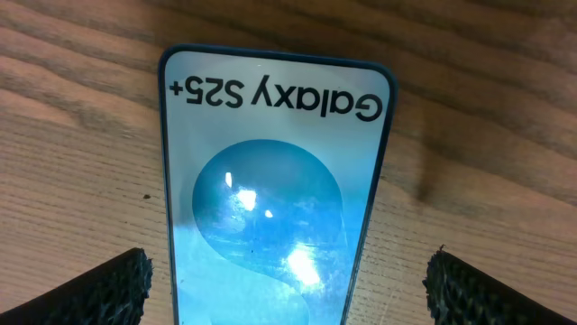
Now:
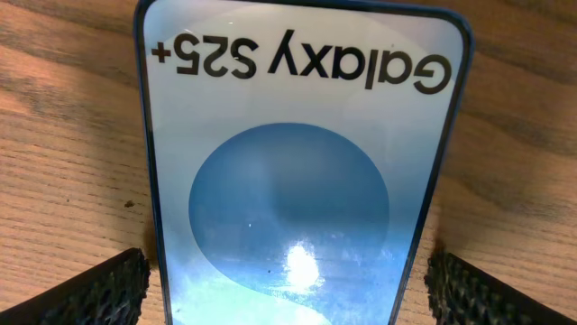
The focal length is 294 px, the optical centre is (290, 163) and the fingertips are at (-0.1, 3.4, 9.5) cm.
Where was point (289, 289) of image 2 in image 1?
[268, 266]
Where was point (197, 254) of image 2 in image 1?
[198, 236]
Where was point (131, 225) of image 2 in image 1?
[147, 213]
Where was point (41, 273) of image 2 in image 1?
[74, 250]
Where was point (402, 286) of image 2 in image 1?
[355, 266]
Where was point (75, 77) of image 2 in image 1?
[112, 101]
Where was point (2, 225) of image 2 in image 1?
[48, 210]
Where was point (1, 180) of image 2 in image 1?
[51, 175]
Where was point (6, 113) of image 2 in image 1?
[60, 126]
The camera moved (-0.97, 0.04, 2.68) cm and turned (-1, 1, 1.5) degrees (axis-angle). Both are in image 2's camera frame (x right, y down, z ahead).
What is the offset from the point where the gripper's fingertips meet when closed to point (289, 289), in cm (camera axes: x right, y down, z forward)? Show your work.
Match in image 1: (268, 266)
Lens distortion: small
With the camera's turn undone = (268, 266) rotated by (1, -1, -1.5) degrees = (266, 261)
Parallax in y = 261 - 289 = -28 px
Pixels from centre = 261 - 163 = 98 px
Depth = (focal length · move down - pixels from centre · move ahead) / parallax = (294 · 0.04 - 98 · 2.68) / (-28) = (11.76 - 262.64) / (-28) = -250.88 / (-28) = 9.0 cm
Right of the camera = (x - centre x) · depth / focal length = (289 - 290) · 9.0 / 294 = 0.0 cm
Down from the camera = (y - centre y) · depth / focal length = (289 - 163) · 9.0 / 294 = 3.9 cm
From the fingertips = (right, down, depth) - fingertips = (0.0, 3.9, 9.0) - (-0.1, 3.4, 9.5) = (0.1, 0.5, -0.5) cm
Is that point where the fingertips would close? yes
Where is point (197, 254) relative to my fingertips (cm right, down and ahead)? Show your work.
Match in image 1: (198, 236)
Lens distortion: small
With the camera's turn undone = (198, 236) rotated by (1, -1, -1.5) degrees = (195, 233)
Parallax in y = 233 - 254 = -21 px
Pixels from centre = 233 - 163 = 70 px
Depth = (focal length · move down - pixels from centre · move ahead) / parallax = (294 · 0.04 - 70 · 2.68) / (-21) = (11.76 - 187.6) / (-21) = -175.84 / (-21) = 8.4 cm
Right of the camera = (x - centre x) · depth / focal length = (197 - 290) · 8.4 / 294 = -2.7 cm
Down from the camera = (y - centre y) · depth / focal length = (254 - 163) · 8.4 / 294 = 2.6 cm
From the fingertips = (right, down, depth) - fingertips = (-2.7, 2.6, 8.4) - (-0.1, 3.4, 9.5) = (-2.6, -0.8, -1.1) cm
Is that point where the fingertips would close? maybe
